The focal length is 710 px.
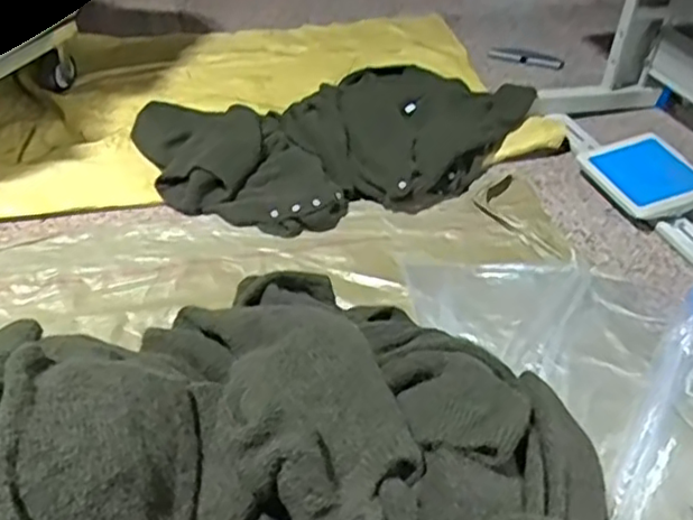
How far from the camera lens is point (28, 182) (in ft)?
4.85

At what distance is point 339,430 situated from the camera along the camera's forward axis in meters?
0.77

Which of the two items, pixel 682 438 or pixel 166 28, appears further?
pixel 166 28

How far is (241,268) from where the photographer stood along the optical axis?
1.31 m

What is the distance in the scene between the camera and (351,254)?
131.7 cm

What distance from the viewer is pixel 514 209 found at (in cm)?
140.3

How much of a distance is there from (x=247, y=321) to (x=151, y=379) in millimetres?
241

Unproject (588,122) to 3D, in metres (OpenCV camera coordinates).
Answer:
(0.547, -0.311, 1.604)

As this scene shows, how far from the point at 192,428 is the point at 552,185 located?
3.339 feet

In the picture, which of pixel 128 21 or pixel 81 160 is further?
pixel 128 21

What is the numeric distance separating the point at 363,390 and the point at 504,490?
0.18 meters

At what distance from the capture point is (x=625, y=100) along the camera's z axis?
1.69m

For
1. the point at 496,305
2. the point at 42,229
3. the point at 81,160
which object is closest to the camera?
the point at 496,305

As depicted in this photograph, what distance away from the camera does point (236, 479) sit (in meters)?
0.71

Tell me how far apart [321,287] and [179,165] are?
0.48 metres

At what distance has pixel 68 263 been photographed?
4.229ft

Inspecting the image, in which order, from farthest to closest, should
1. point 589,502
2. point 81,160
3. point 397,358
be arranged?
point 81,160, point 397,358, point 589,502

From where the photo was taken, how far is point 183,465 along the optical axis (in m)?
0.68

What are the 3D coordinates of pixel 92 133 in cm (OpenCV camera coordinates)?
(-58.0, -28.8, 161.6)

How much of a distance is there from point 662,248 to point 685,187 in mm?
135

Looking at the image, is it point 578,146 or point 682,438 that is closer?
point 682,438

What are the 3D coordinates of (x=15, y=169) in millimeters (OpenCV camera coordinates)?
(-702, -191, 1500)

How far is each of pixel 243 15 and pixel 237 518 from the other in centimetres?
178.1
